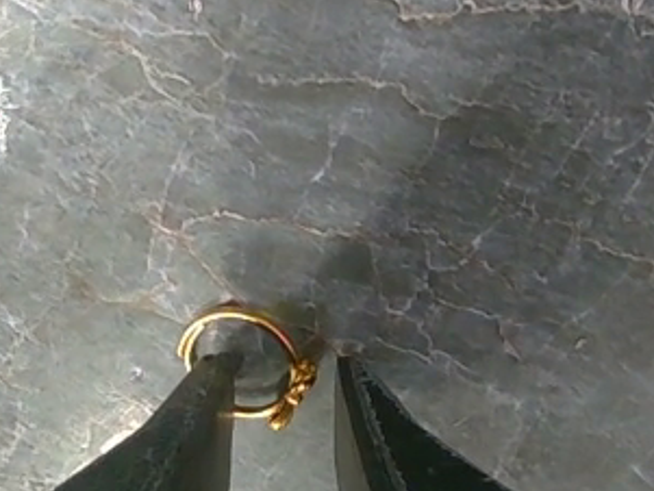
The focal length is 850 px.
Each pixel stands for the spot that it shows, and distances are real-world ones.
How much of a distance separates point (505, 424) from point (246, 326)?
0.05 meters

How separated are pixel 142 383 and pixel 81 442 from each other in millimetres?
21

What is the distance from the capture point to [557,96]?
126 millimetres

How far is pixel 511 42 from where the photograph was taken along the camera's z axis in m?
0.12

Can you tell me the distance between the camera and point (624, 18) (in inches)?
4.75

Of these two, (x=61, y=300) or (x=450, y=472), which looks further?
(x=61, y=300)

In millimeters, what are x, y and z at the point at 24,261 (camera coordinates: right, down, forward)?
(-53, 3, 148)

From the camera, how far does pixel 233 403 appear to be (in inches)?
5.93

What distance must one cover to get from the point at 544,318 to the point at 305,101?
54mm

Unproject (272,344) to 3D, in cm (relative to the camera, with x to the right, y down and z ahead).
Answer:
(-1.0, 1.8, 15.0)

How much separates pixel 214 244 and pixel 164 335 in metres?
0.02

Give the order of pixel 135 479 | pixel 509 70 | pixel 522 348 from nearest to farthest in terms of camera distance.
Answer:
pixel 135 479 → pixel 509 70 → pixel 522 348

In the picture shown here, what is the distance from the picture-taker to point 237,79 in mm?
130

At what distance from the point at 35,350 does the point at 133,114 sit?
0.05 m

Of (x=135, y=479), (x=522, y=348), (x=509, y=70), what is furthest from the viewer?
(x=522, y=348)

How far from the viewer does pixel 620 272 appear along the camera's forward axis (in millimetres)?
138

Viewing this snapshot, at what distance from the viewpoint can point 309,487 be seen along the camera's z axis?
16.4 centimetres

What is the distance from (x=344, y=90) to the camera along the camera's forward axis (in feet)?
0.42

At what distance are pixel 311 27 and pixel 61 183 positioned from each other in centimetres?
5.0

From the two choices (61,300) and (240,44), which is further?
(61,300)

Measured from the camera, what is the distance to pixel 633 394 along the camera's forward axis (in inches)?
5.82

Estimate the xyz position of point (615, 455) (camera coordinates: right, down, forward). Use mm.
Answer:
(52, 38, 154)

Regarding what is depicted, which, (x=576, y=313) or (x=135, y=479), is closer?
(x=135, y=479)
